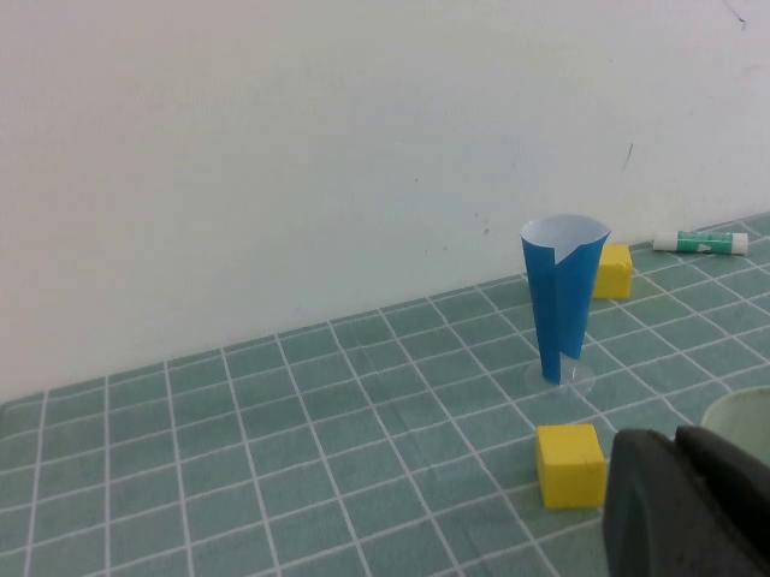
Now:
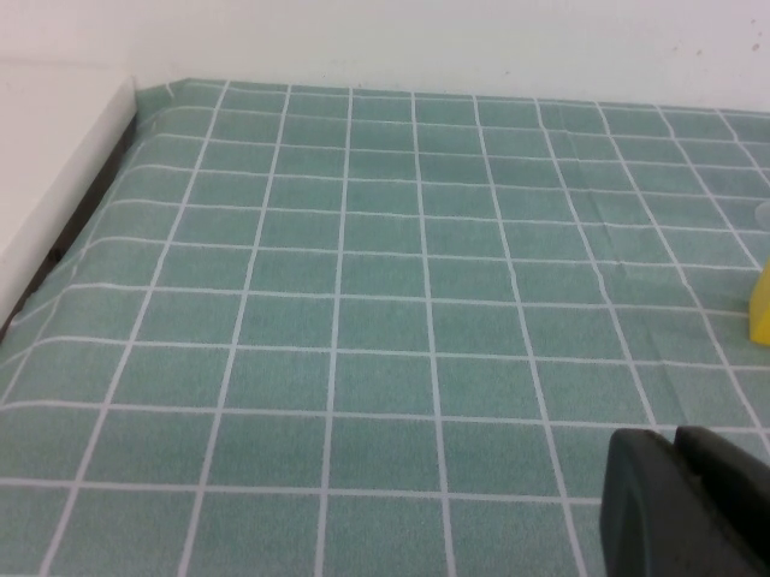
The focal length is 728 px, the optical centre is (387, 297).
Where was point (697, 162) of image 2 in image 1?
[470, 343]
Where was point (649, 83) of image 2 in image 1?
[416, 281]
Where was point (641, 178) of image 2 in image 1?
[430, 373]
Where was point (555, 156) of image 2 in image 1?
[357, 375]
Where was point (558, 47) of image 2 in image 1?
[333, 277]
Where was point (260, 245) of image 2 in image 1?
[112, 566]
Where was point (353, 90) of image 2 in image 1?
[167, 363]
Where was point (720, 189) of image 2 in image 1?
[493, 363]
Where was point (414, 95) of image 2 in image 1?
[224, 351]
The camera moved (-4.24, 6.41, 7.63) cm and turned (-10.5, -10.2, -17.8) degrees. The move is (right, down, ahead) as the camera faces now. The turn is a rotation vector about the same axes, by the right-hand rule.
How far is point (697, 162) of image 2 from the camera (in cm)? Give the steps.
In image 1: (470, 343)
Lens distortion: small
With the camera's turn undone = (470, 343) rotated by (10.5, 10.2, 17.8) degrees = (606, 255)
Disparity in y = 255 − 162 = 93 px
Pixels from centre = 255 − 297 = -42 px
Depth = (focal length × move down − pixels from centre × move ahead) ÷ disparity = (728 × 6.41 − (-42) × 7.63) ÷ 93 = (4666.48 − (-320.46)) ÷ 93 = 4986.94 ÷ 93 = 53.6 cm
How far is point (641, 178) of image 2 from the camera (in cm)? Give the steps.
In image 1: (430, 373)
Lens distortion: small
With the camera's turn undone = (430, 373) rotated by (10.5, 10.2, 17.8) degrees = (555, 271)
Disparity in y = 271 − 178 = 93 px
Pixels from centre = 271 − 297 = -26 px
Depth = (focal length × move down − pixels from centre × move ahead) ÷ disparity = (728 × 6.41 − (-26) × 7.63) ÷ 93 = (4666.48 − (-198.38)) ÷ 93 = 4864.86 ÷ 93 = 52.3 cm
